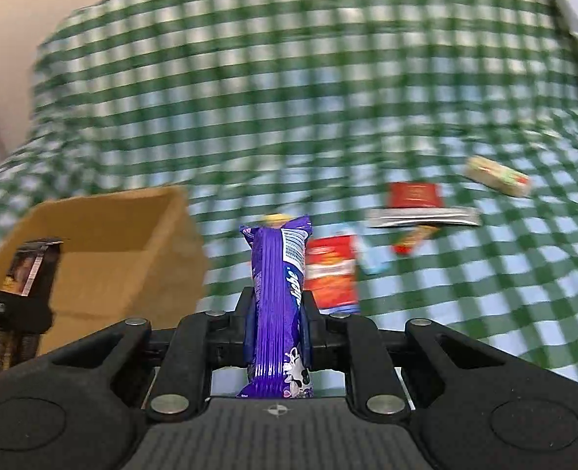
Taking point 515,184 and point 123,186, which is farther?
point 123,186

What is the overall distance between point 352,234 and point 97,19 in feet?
2.296

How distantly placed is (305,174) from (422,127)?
0.251m

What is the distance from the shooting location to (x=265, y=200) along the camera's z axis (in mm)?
621

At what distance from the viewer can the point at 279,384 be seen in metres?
0.100

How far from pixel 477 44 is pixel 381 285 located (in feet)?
1.817

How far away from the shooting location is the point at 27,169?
1.942 ft

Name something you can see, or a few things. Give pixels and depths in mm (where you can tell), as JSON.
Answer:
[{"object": "box", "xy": [110, 245], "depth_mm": 532}, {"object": "black packet", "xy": [24, 276]}]

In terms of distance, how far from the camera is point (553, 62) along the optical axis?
597mm

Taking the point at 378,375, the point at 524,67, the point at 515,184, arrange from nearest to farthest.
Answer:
1. the point at 378,375
2. the point at 515,184
3. the point at 524,67

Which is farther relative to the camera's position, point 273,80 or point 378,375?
point 273,80

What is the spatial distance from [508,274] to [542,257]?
2.47 inches

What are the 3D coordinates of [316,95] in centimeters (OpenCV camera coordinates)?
(5.5, -26.8, 67.2)

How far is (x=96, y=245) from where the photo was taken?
0.538m

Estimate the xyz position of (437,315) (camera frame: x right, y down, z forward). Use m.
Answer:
(0.164, 0.090, 0.377)

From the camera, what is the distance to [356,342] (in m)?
0.085

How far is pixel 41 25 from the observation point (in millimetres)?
724

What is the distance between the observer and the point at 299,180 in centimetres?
64.3
